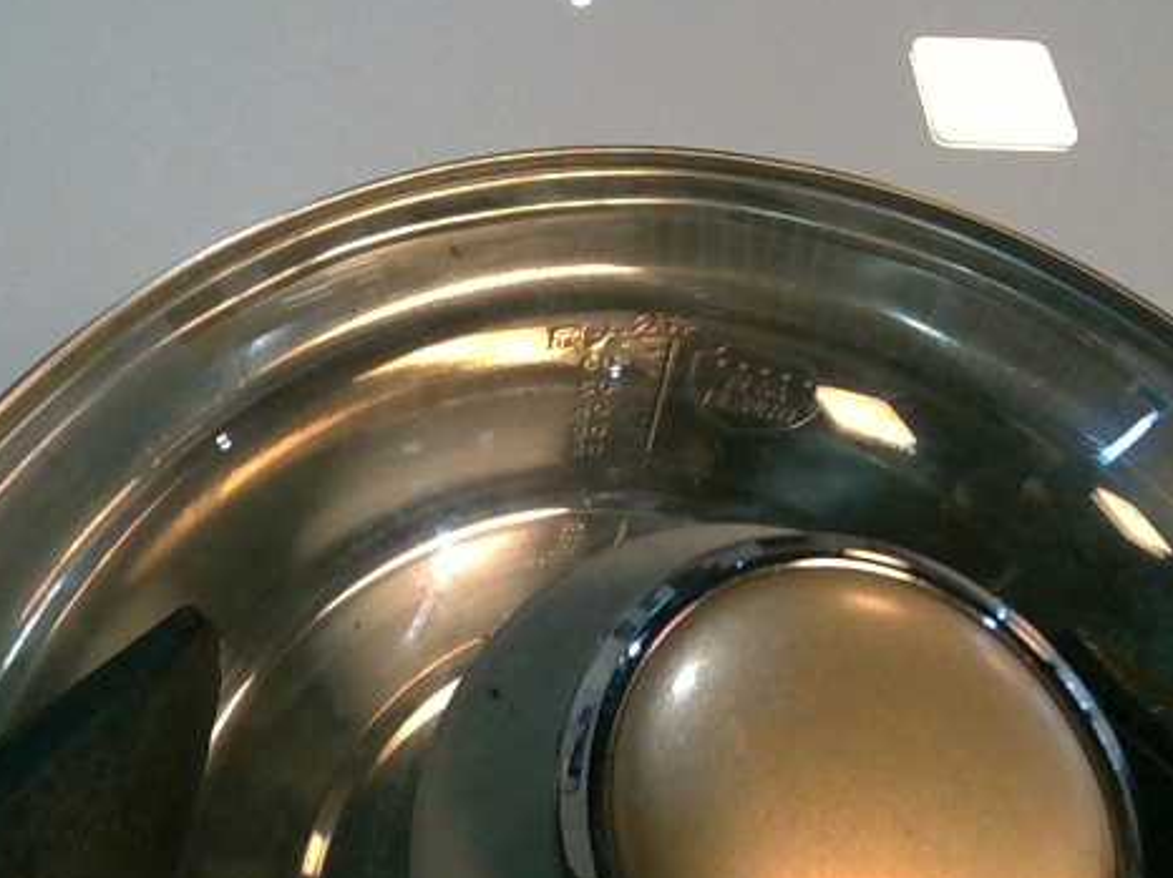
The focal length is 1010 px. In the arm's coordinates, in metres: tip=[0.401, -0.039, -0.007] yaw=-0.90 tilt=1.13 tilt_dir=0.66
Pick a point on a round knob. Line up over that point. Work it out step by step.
Round knob: pixel (854, 798)
Spot straight below the gripper: (619, 653)
Gap right in the image ≈ 0.014 m
Gap up in the image ≈ -0.020 m
Image right, in the arm's axes = (cos(yaw), sin(yaw)) = (cos(-0.90), sin(-0.90)) = (0.622, -0.783)
Image up, in the arm's axes = (-sin(yaw), cos(yaw)) = (0.783, 0.622)
Move = gap right × image right + gap up × image up = 0.014 × (0.622, -0.783) + (-0.020) × (0.783, 0.622) = (-0.007, -0.023) m
Target = tip + move = (0.401, -0.039) + (-0.007, -0.023) = (0.394, -0.062) m
Distance to move = √((-0.007)² + (-0.023)²) = 0.024 m
Lined up before the move (within 0.02 m)? 0.024 ≥ 0.02, so no
